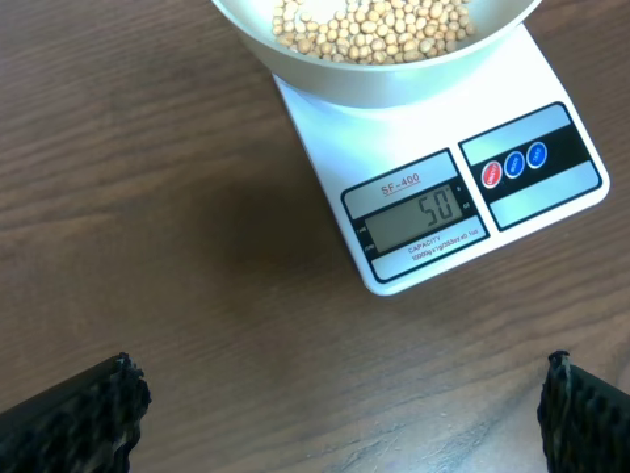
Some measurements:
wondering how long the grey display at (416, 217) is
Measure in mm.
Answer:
51
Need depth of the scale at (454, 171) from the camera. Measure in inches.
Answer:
9.3
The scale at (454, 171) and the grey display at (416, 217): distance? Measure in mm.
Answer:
34
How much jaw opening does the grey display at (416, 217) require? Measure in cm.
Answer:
2.0
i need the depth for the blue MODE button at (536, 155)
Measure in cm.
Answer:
23.9
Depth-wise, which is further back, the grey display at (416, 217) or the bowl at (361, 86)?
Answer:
grey display
